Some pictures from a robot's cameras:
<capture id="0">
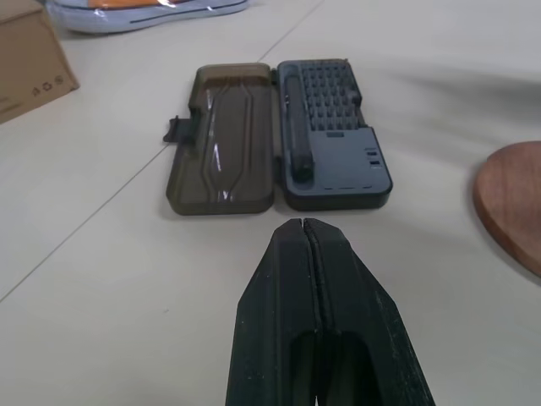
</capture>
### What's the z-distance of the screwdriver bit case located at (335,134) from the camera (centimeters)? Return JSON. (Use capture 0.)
{"result_cm": 27.5}

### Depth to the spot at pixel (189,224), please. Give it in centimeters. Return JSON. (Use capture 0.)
{"result_cm": 24.6}

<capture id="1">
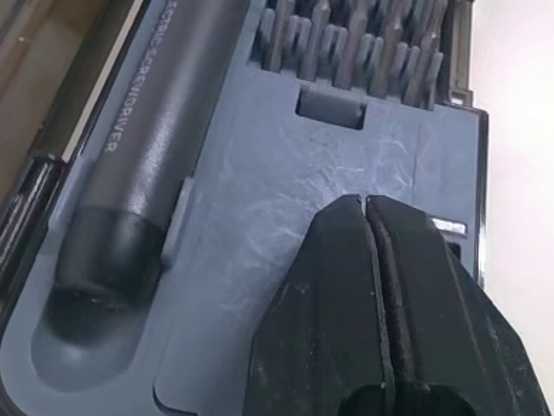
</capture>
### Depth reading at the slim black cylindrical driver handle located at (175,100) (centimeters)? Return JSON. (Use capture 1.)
{"result_cm": 10.5}

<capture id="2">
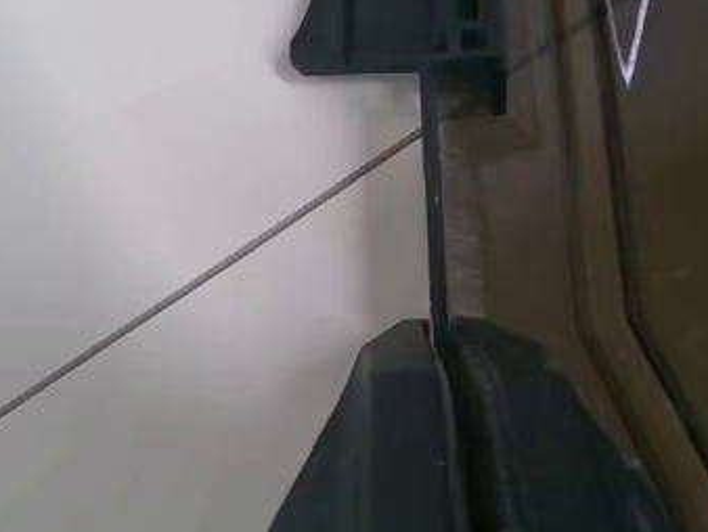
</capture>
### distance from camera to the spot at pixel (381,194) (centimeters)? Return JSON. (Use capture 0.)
{"result_cm": 23.7}

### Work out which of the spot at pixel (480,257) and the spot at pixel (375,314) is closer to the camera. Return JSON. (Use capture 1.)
{"result": "spot at pixel (375,314)"}

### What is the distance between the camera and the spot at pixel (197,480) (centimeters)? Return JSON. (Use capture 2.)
{"result_cm": 11.4}

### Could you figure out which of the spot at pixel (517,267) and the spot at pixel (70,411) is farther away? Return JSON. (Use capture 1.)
{"result": "spot at pixel (517,267)"}

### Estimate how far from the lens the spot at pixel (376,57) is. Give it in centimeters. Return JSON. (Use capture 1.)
{"result_cm": 12.2}

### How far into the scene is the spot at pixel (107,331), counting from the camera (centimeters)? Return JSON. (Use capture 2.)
{"result_cm": 12.4}

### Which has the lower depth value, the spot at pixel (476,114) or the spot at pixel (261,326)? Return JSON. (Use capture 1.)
{"result": "spot at pixel (261,326)"}

